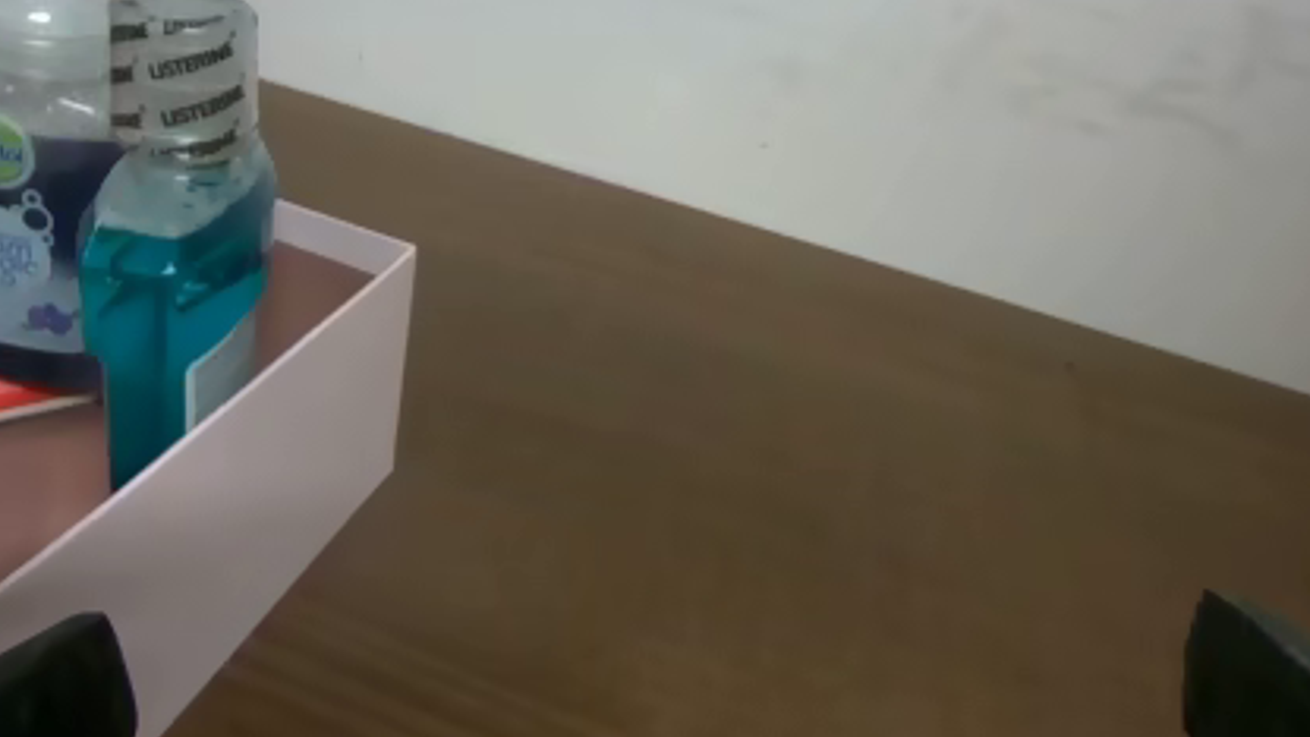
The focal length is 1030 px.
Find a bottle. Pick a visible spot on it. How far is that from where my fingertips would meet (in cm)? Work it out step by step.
Where the fingertips would meet: pixel (615, 672), depth ≈ 9.5 cm
Bottle: pixel (174, 247), depth ≈ 23.1 cm
Ahead = object depth − fingertip depth = 23.1 − 9.5 = 13.6 cm
Right of the fingertips ≈ -10.0 cm
Down from the fingertips ≈ -4.6 cm
Total distance = √(ahead² + right² + down²) = √(13.6² + (-10.0)² + (-4.6)²) = 17.5 cm
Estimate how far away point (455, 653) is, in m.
0.31
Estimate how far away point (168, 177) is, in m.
0.23
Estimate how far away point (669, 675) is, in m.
0.32
